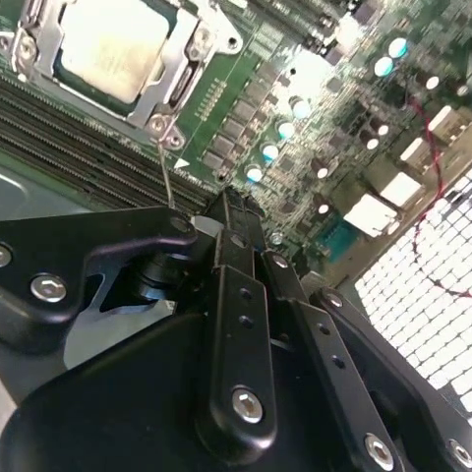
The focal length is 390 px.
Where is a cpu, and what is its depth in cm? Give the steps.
Position in the image: (111, 44)
Edge pixels: (63, 16), (154, 64)
Apparent size = sqrt((154 - 63)**2 + (64 - 16)**2) = 103 px
Real size ~ 4.4 cm
Depth = focal length * real size / apparent size = 390 * 4.4 / 103 = 16.7 cm
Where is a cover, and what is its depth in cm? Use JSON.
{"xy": [173, 74], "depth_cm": 18.5}
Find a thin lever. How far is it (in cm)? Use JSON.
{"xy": [168, 187], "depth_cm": 21.7}
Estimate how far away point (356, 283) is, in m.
0.21
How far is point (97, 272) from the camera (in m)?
0.09
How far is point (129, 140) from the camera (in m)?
0.21
